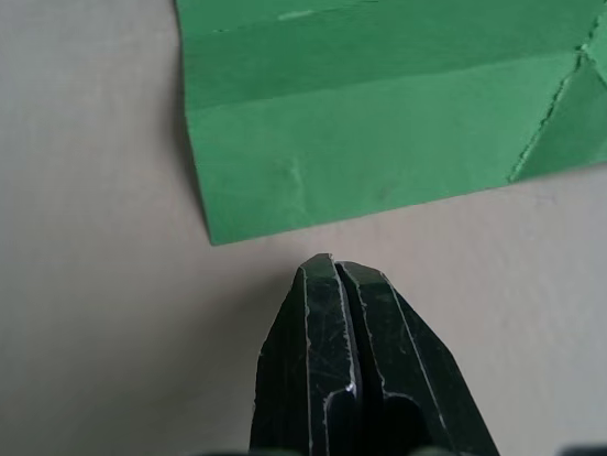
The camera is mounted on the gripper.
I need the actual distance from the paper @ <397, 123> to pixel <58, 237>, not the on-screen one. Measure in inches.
3.8 inches.
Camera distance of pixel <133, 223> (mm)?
113 millimeters.
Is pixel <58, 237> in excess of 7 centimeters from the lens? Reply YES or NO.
YES.
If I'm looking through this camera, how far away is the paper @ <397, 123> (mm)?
117 millimeters.
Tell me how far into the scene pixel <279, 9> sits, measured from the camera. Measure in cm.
13.0 centimeters.
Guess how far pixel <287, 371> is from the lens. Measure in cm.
6.2 centimeters.
